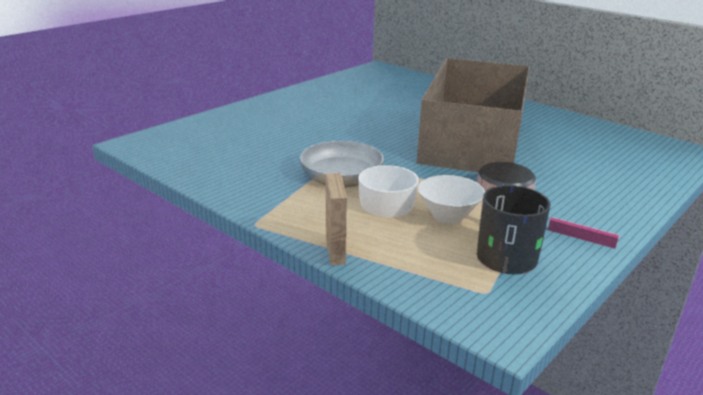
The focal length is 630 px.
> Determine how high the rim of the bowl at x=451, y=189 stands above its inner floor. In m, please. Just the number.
0.040
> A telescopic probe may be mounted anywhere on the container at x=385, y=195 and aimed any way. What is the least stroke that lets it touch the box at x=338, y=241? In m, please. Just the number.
0.074
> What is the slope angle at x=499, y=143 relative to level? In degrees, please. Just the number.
90
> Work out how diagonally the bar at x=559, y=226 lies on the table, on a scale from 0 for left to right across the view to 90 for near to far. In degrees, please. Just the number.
30
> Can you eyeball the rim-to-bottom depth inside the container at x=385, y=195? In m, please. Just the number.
0.039
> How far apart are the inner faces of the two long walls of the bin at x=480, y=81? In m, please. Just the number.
0.153
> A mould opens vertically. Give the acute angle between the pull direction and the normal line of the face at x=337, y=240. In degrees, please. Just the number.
90
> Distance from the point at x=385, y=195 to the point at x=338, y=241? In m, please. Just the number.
0.136
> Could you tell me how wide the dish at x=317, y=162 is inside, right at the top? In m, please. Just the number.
0.127
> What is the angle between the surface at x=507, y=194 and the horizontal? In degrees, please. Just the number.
90
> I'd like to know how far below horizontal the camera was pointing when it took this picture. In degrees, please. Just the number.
28
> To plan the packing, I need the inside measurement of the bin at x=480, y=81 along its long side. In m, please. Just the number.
0.256
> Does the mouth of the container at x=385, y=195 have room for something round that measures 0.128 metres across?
No.
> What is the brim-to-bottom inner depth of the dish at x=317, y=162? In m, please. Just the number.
0.024
